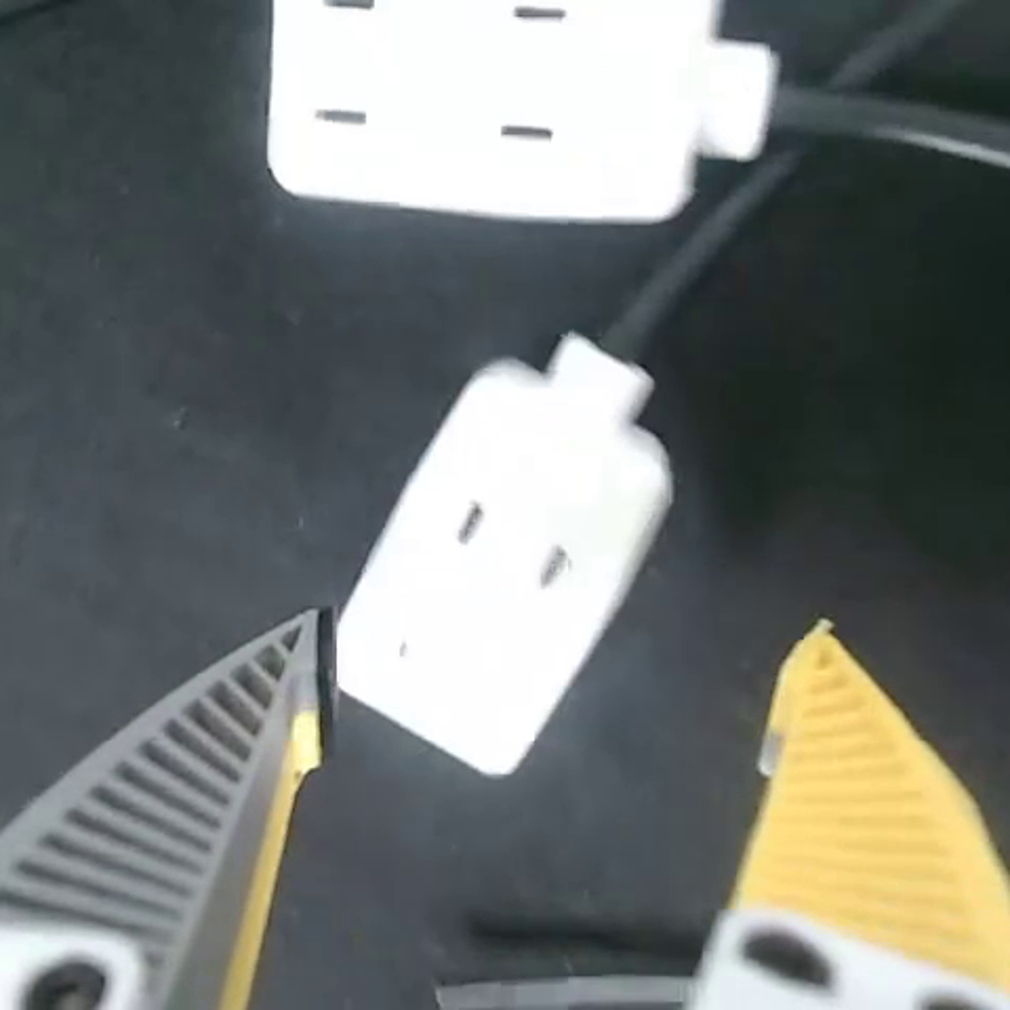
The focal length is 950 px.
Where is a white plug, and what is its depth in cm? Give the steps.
Position in the image: (510, 552)
Opposite edges: (408, 726), (618, 362)
Size in the image = √((618 - 408)² + (726 - 362)²) = 420 px
Physical size ≈ 5.8 cm
Distance from the camera = focal length · physical size / size in the image = 950 · 5.8 / 420 = 13.1 cm
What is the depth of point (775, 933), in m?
0.068
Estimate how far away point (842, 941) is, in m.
0.067
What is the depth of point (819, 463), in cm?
12.8
